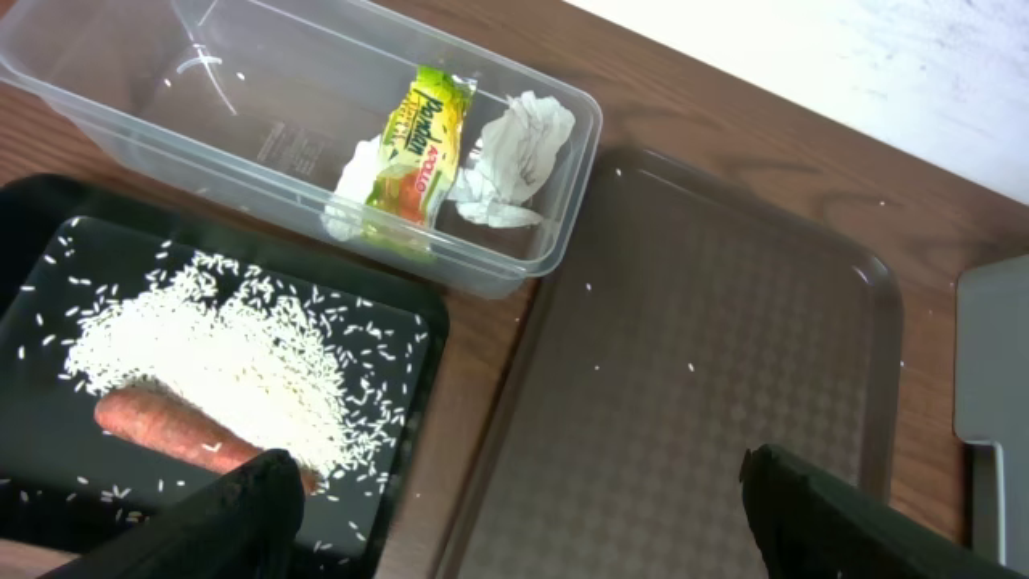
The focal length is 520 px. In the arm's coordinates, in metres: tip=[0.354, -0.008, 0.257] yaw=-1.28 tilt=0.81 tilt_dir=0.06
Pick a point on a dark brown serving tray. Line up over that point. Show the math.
Dark brown serving tray: pixel (709, 348)
Spot straight below the gripper: (421, 467)
Gap right in the image ≈ 0.216 m
Gap up in the image ≈ 0.089 m
Image right, in the arm's axes = (cos(yaw), sin(yaw)) = (cos(-1.28), sin(-1.28)) = (0.287, -0.958)
Image up, in the arm's axes = (-sin(yaw), cos(yaw)) = (0.958, 0.287)
Move = gap right · image right + gap up · image up = 0.216 · (0.287, -0.958) + 0.089 · (0.958, 0.287) = (0.147, -0.181) m
New position = tip + move = (0.354, -0.008) + (0.147, -0.181) = (0.501, -0.189) m
Distance to move = √(0.147² + (-0.181)²) = 0.233 m
Lined up already (within 0.02 m)? 0.233 ≥ 0.02, so no
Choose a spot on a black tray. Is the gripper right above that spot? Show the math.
Black tray: pixel (49, 412)
Spot straight below the gripper: (421, 467)
Gap right in the image ≈ -0.219 m
Gap up in the image ≈ 0.027 m
Image right, in the arm's axes = (cos(yaw), sin(yaw)) = (cos(-1.28), sin(-1.28)) = (0.287, -0.958)
Image up, in the arm's axes = (-sin(yaw), cos(yaw)) = (0.958, 0.287)
Move = gap right · image right + gap up · image up = -0.219 · (0.287, -0.958) + 0.027 · (0.958, 0.287) = (-0.037, 0.218) m
New position = tip + move = (0.354, -0.008) + (-0.037, 0.218) = (0.317, 0.210) m
Distance to move = √((-0.037)² + 0.218²) = 0.221 m
Lined up (within 0.02 m)? 0.221 ≥ 0.02, so no
